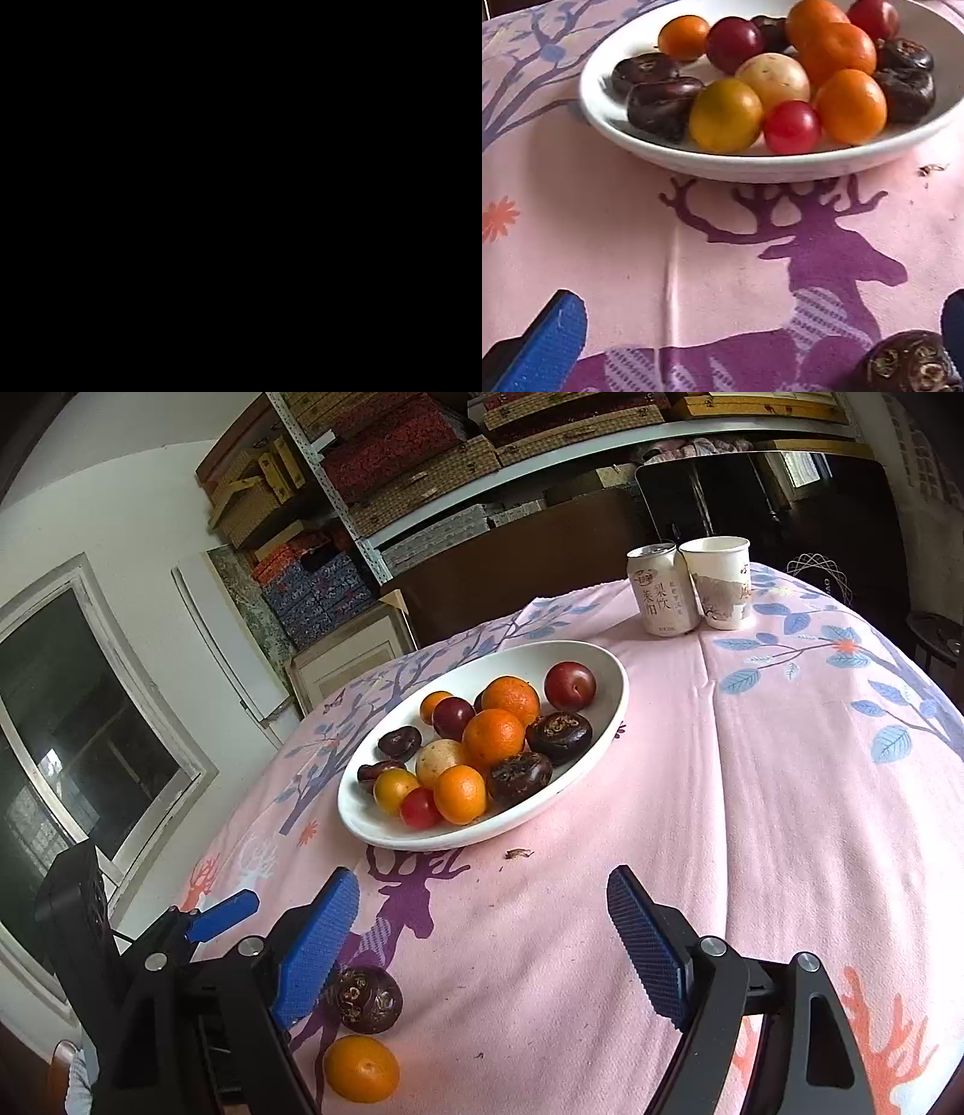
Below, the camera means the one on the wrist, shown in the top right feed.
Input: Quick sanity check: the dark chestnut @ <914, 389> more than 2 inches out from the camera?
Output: yes
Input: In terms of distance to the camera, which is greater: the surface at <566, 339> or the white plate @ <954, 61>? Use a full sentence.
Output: Of the surface at <566, 339> and the white plate @ <954, 61>, the one farther from the camera is the white plate @ <954, 61>.
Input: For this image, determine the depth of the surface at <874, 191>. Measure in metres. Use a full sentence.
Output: In camera coordinates, the surface at <874, 191> has a depth of 0.204 metres.
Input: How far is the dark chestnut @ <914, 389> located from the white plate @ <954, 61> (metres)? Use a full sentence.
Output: The actual distance between the dark chestnut @ <914, 389> and the white plate @ <954, 61> is close to 0.213 metres.
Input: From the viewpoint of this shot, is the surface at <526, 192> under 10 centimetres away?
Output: no
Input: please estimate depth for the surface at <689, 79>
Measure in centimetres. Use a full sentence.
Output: Measured from the camera, the surface at <689, 79> is 22.6 centimetres away.
